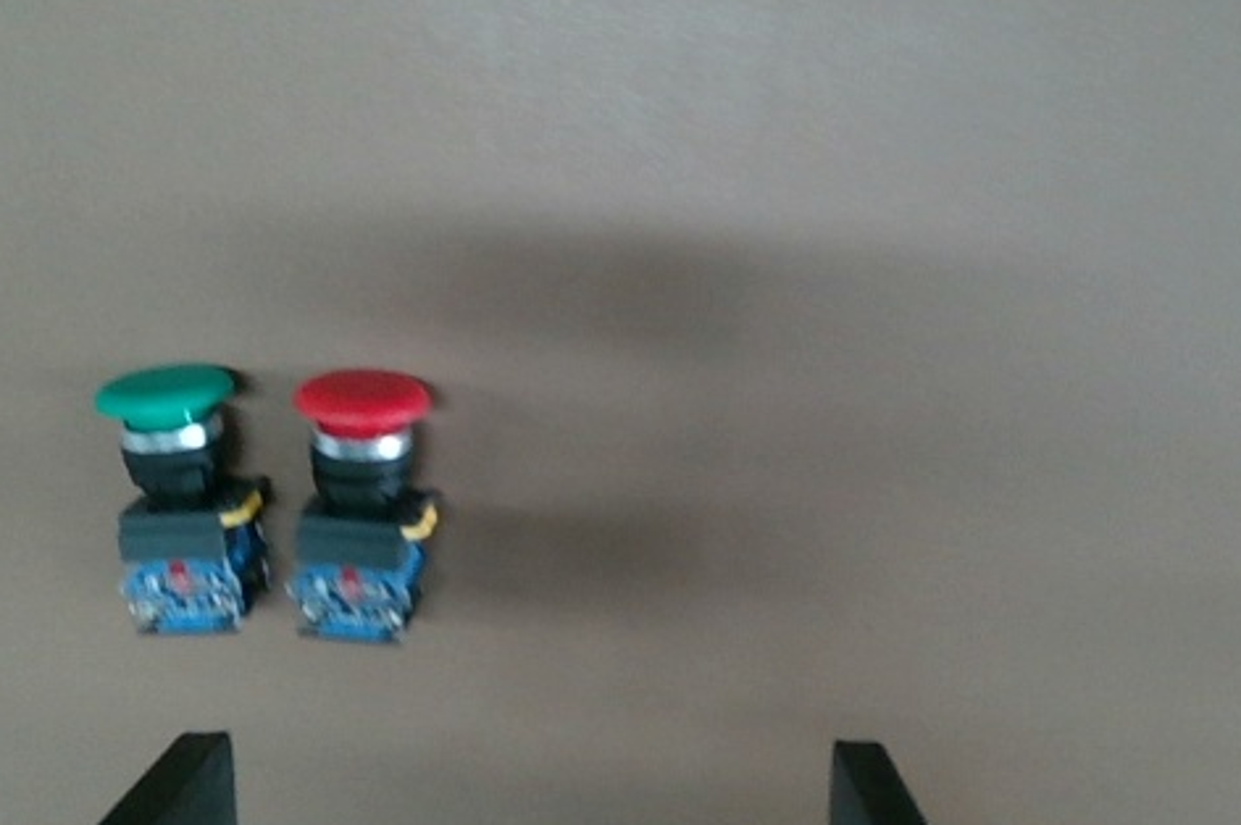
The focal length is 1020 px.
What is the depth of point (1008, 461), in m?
0.313
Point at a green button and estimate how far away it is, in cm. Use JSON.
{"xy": [166, 398], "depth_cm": 28.7}
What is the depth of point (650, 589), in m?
0.328
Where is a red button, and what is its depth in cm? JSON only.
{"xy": [348, 403], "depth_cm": 28.9}
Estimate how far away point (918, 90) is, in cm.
28.6
